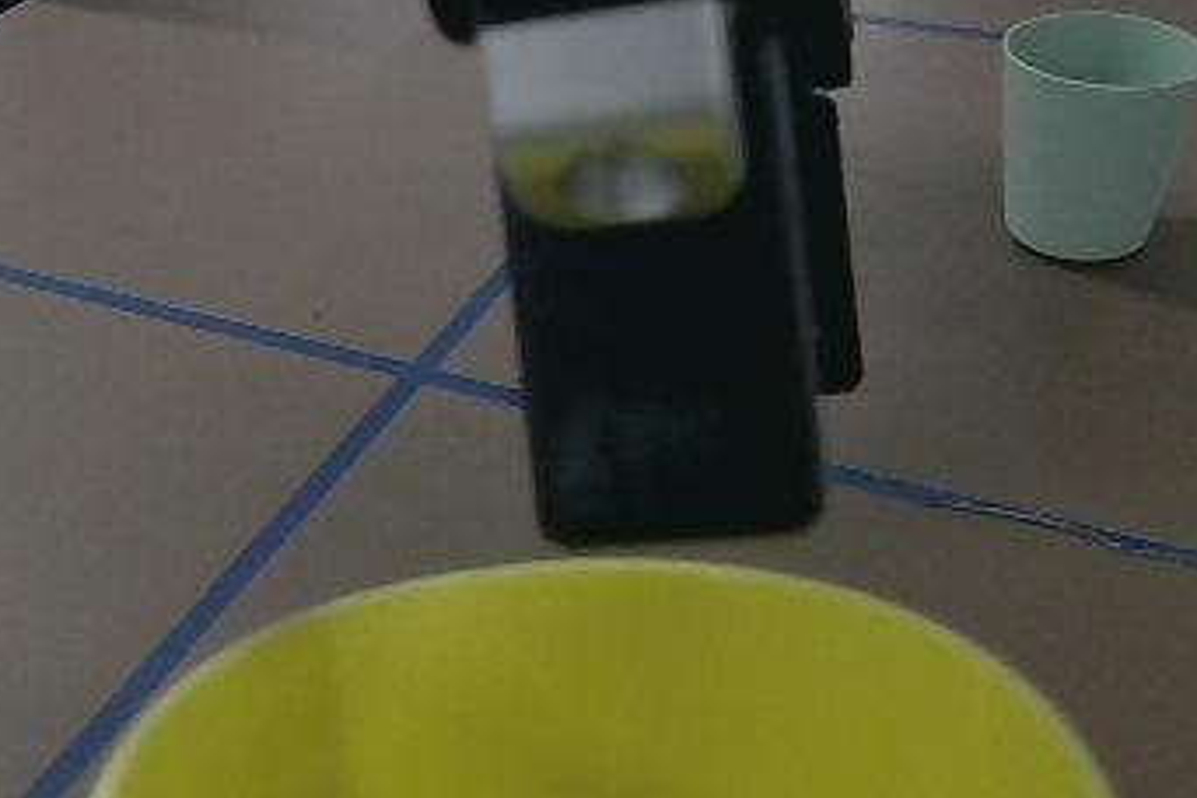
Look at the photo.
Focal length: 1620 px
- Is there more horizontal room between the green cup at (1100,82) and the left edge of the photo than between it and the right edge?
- yes
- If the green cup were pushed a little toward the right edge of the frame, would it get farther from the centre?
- yes
